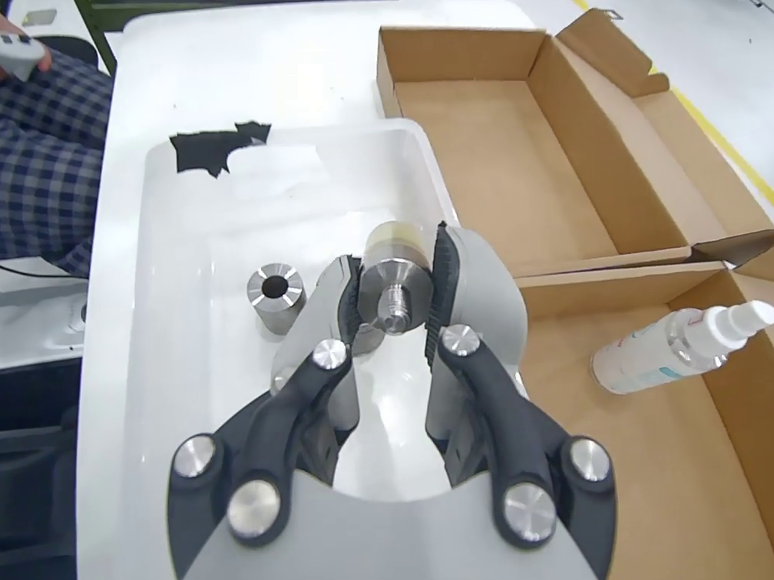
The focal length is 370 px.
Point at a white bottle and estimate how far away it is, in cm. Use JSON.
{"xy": [692, 341], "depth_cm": 20.9}
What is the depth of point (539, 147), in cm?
42.8
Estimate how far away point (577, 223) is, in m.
0.38
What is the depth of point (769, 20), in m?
2.52
